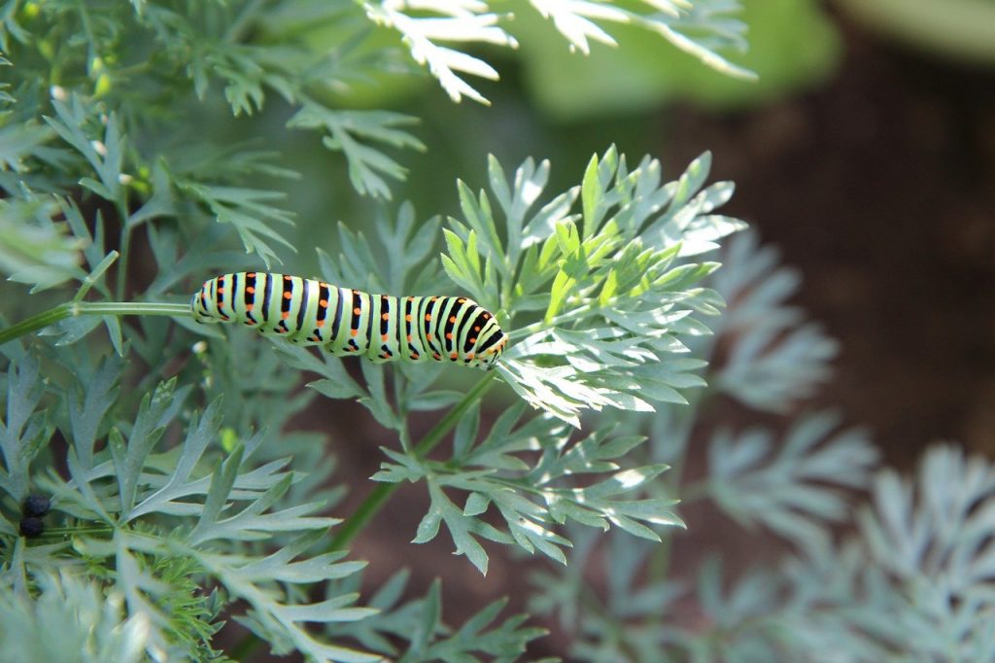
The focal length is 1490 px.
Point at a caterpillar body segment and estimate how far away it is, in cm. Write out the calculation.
Position in the image: (355, 320)
Edge pixels: (193, 296), (506, 340)
Apparent span = √((506 − 193)² + (340 − 296)²) = 316 px
True span ≈ 4.0 cm
Depth = focal length × true span / apparent span = 1490 × 4.0 / 316 = 18.9 cm
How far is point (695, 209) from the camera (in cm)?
19.7
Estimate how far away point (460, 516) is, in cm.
18.7
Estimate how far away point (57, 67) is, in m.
0.210
